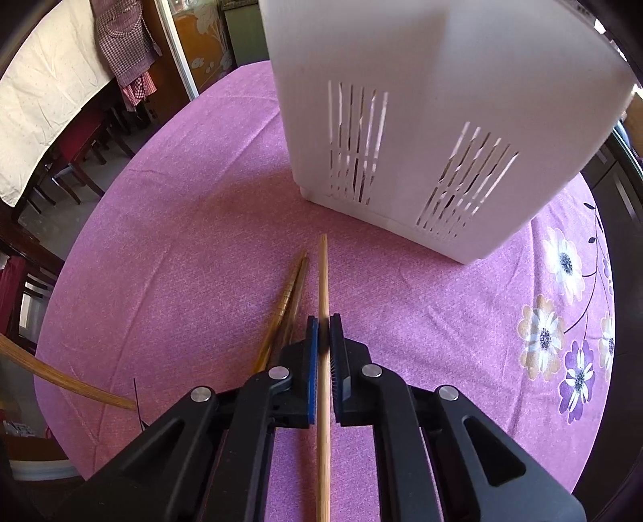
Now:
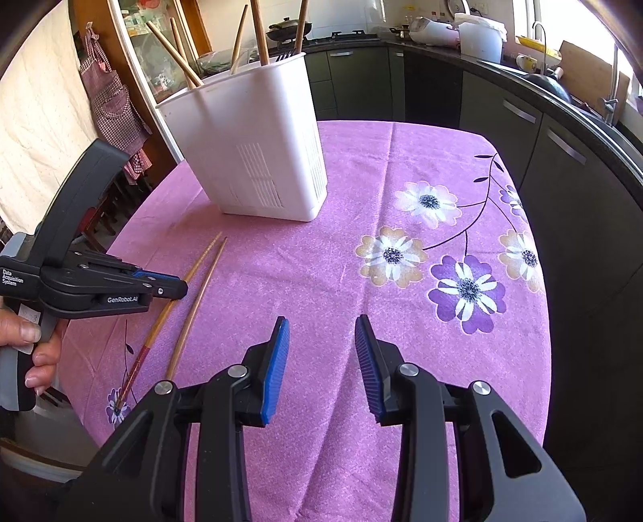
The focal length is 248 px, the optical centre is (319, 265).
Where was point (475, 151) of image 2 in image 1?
[582, 195]
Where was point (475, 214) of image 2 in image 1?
[591, 289]
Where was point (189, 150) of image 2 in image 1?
[307, 72]
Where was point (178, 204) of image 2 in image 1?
[208, 158]
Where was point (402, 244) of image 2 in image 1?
[551, 323]
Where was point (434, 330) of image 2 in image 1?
[554, 423]
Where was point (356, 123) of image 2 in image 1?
hidden
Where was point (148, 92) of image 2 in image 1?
[165, 11]
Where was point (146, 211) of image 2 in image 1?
[149, 159]
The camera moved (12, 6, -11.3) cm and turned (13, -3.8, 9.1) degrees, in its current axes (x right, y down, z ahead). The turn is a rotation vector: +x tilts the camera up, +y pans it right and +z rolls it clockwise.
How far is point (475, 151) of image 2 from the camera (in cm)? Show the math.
Match in image 1: (582, 195)
Lens distortion: too large to triangulate
Depth ≈ 28.9 cm
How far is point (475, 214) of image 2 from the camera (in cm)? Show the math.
Match in image 1: (591, 289)
Lens distortion: too large to triangulate
Depth ≈ 21.9 cm
